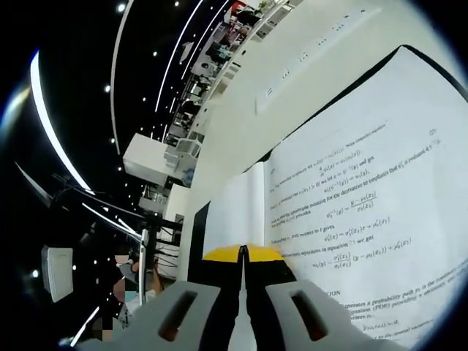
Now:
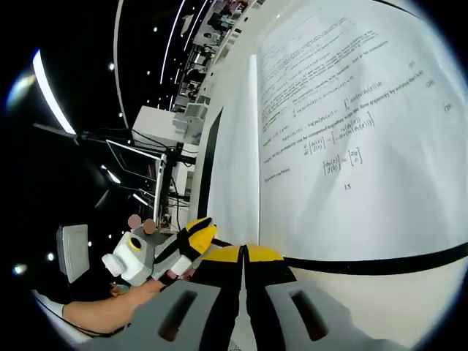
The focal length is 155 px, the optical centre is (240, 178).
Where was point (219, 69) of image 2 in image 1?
[213, 104]
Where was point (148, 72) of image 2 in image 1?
[144, 99]
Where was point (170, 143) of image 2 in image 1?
[160, 176]
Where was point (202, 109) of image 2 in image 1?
[194, 145]
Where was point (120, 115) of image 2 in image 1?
[112, 140]
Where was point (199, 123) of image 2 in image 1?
[191, 160]
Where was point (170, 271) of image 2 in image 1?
out of view
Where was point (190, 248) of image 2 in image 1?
out of view
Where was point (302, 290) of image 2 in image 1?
on the gripper
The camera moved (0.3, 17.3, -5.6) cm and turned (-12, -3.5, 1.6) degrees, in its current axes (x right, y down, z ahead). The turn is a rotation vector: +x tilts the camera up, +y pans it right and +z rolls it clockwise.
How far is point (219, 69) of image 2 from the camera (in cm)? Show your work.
In image 1: (213, 104)
Lens distortion: too large to triangulate
Estimated depth ≈ 202.2 cm
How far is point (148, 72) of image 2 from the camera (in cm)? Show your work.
In image 1: (144, 99)
Lens distortion: too large to triangulate
Estimated depth ≈ 321.3 cm
